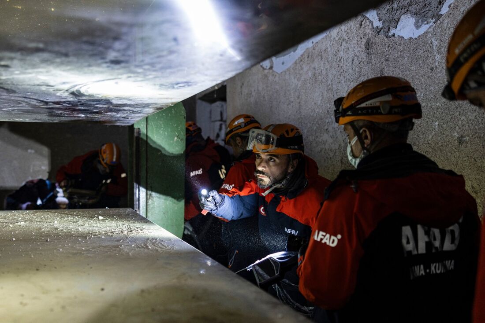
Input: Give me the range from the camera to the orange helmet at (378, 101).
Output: 173 cm
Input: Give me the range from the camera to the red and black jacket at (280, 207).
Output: 238 cm
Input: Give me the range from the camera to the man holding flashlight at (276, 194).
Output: 243 cm
